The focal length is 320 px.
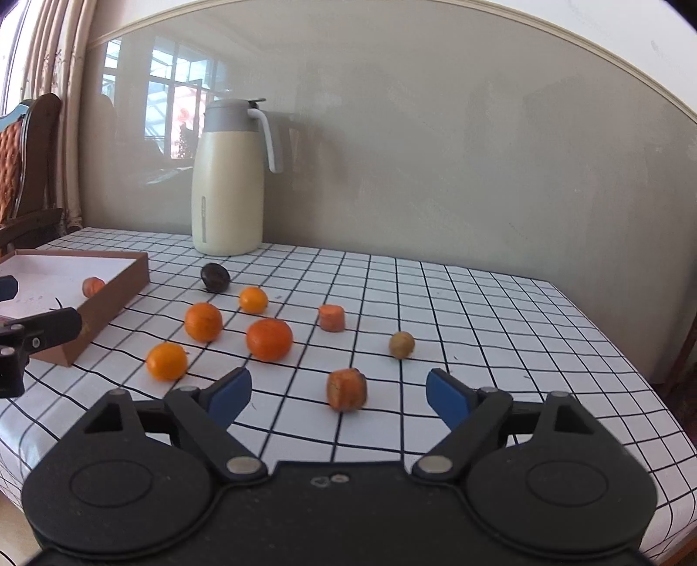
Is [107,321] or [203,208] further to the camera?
[203,208]

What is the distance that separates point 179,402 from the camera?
0.079m

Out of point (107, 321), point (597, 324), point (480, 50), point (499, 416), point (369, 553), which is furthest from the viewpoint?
point (597, 324)

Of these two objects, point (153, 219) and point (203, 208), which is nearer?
point (203, 208)

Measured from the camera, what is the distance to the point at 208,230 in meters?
0.515

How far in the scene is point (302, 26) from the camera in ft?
1.576

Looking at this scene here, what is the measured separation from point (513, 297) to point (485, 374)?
251mm

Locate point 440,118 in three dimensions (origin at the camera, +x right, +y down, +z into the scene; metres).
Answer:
(0.187, -0.333, 0.525)

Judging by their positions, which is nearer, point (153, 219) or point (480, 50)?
point (480, 50)

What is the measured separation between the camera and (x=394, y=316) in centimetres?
39.9

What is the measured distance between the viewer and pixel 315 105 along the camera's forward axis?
1.795 feet

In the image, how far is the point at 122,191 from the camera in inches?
26.28

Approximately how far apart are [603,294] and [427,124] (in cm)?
56.6

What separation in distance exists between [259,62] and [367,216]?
397 mm

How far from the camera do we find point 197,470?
0.052 meters

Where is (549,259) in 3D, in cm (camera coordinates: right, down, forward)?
(44.3, -7.9, 58.9)

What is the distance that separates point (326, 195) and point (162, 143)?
16.26 inches

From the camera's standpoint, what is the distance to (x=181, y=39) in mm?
504

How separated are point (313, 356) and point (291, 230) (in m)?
0.396

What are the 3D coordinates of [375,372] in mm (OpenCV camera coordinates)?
(32, 70, 293)

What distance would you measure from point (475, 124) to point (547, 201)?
0.214 meters

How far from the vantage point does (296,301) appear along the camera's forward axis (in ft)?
1.357

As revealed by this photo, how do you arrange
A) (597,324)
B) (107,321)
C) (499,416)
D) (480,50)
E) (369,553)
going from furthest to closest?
1. (597,324)
2. (480,50)
3. (107,321)
4. (499,416)
5. (369,553)
